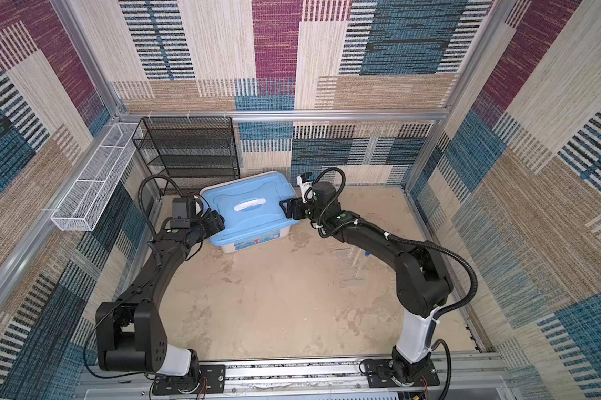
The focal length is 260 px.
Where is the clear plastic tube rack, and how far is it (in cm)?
(349, 267), 97.1 cm
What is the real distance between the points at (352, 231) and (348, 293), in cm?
35.4
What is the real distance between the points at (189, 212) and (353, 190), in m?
0.83
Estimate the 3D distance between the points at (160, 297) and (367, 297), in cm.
68.6
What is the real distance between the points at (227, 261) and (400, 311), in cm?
62.6
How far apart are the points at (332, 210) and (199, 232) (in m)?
0.38
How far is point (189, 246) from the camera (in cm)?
62.2
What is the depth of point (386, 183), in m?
1.29
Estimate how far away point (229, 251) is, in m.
1.01
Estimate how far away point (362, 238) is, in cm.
63.0
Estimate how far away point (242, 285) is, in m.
0.93
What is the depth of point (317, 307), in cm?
87.7
